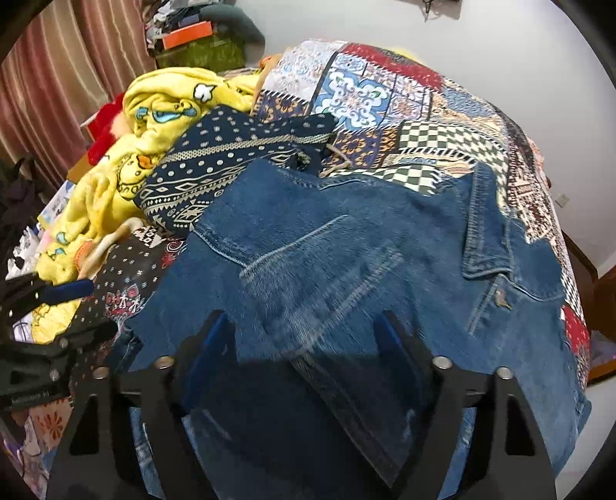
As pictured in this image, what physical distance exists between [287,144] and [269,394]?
0.298 m

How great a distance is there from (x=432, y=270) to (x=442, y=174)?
129mm

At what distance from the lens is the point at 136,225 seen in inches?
10.81

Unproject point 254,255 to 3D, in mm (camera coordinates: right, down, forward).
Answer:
(-34, 1, 172)

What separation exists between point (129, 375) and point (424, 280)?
0.614 feet

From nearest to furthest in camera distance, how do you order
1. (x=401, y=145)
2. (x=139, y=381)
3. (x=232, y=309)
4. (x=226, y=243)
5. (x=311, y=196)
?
(x=139, y=381) < (x=232, y=309) < (x=226, y=243) < (x=311, y=196) < (x=401, y=145)

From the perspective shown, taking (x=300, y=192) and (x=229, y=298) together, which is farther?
(x=300, y=192)

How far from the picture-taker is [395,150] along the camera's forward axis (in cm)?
30.3

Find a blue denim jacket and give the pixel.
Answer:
(366, 262)

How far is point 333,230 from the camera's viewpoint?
0.177 meters

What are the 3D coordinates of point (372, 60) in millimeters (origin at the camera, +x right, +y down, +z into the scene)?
(155, -418, 368)

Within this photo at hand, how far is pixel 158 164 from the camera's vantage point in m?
0.272

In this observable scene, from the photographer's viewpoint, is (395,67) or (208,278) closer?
(208,278)

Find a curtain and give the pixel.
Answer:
(58, 77)

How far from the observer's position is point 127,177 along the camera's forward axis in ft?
0.902

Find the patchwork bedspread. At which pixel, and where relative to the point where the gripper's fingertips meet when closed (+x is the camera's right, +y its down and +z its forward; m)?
[385, 89], offset (0.164, -0.359, 0.230)

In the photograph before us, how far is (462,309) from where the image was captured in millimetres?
153

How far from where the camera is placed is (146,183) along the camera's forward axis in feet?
0.818

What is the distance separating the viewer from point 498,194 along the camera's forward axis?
9.42 inches

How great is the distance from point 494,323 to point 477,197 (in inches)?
4.35
